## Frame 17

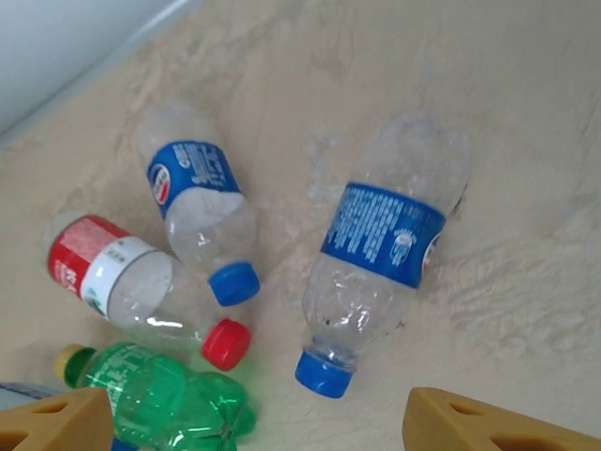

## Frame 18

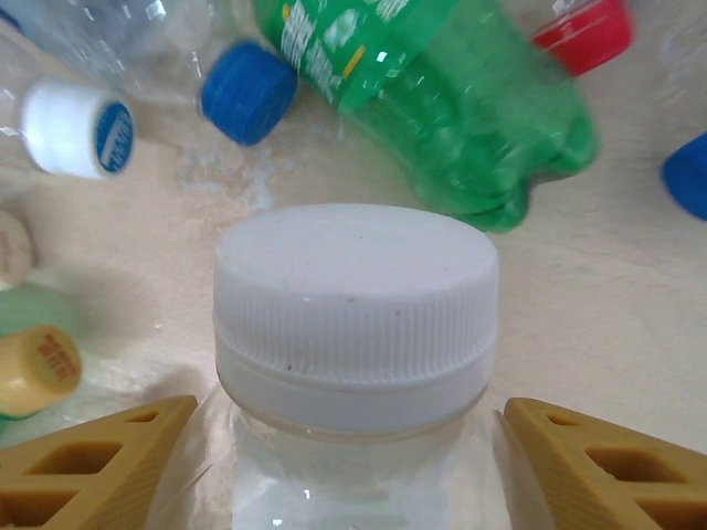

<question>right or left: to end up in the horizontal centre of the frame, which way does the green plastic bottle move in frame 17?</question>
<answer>Right.</answer>
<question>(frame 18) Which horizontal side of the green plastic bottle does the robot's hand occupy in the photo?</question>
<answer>Left.</answer>
